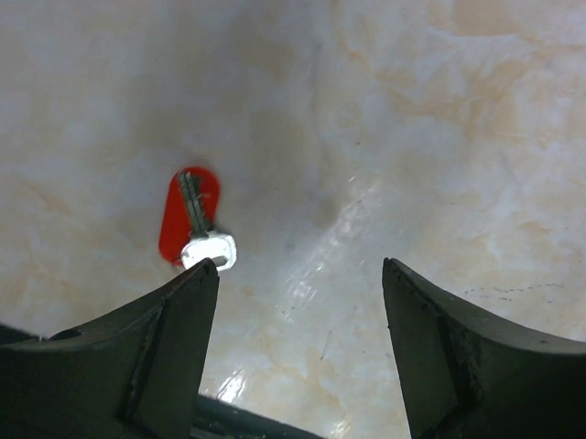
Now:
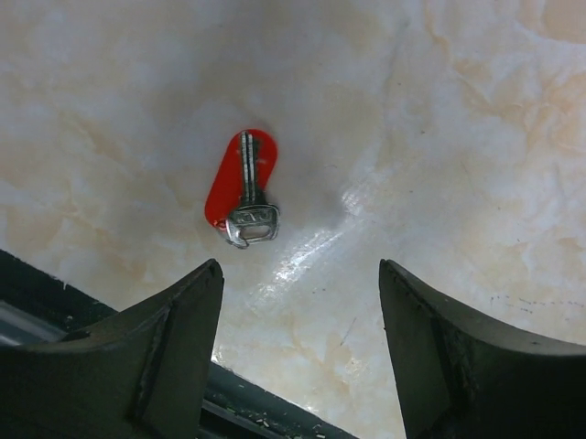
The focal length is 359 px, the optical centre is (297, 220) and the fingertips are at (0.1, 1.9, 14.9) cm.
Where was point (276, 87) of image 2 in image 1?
[206, 125]
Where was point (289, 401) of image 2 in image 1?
[282, 422]
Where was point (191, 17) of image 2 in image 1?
[113, 75]
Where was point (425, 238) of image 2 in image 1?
[383, 243]
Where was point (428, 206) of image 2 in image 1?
[379, 212]
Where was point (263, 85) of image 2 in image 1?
[193, 125]
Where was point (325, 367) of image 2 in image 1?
[310, 383]
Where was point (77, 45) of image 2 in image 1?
[12, 117]
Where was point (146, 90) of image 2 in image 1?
[83, 147]
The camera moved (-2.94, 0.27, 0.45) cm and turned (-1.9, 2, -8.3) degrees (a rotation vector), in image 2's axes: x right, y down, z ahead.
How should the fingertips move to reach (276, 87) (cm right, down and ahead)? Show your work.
Same point in image 1: (206, 125)
Lens distortion: small
With the camera's turn undone = (206, 125) rotated by (1.9, -2, 8.3) degrees = (207, 98)
Parallax in x = 207 - 276 = -69 px
Pixels from centre = 207 - 297 = -90 px
Depth = (focal length × move right - pixels from centre × move ahead) / parallax = (359 × (-2.94) - (-90) × 0.45) / (-69) = (-1055.46 - (-40.5)) / (-69) = -1014.96 / (-69) = 14.7 cm
Right of the camera = (x - centre x) × depth / focal length = (276 - 297) × 14.7 / 359 = -0.9 cm
Down from the camera = (y - centre y) × depth / focal length = (87 - 220) × 14.7 / 359 = -5.4 cm
From the fingertips = (right, down, depth) - fingertips = (-0.9, -5.4, 14.7) - (0.1, 1.9, 14.9) = (-1.0, -7.3, -0.2) cm
Between the fingers? no
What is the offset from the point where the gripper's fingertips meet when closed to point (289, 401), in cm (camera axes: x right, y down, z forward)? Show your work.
Same point in image 1: (282, 422)
Lens distortion: small
With the camera's turn undone = (282, 422) rotated by (1.9, -2, 8.3) degrees = (242, 402)
Parallax in x = 242 - 289 = -47 px
Pixels from centre = 242 - 297 = -55 px
Depth = (focal length × move right - pixels from centre × move ahead) / parallax = (359 × (-2.94) - (-55) × 0.45) / (-47) = (-1055.46 - (-24.75)) / (-47) = -1030.71 / (-47) = 21.9 cm
Right of the camera ≈ -0.5 cm
Down from the camera ≈ 11.2 cm
From the fingertips = (right, down, depth) - fingertips = (-0.5, 11.2, 21.9) - (0.1, 1.9, 14.9) = (-0.6, 9.3, 7.0) cm
Between the fingers? no
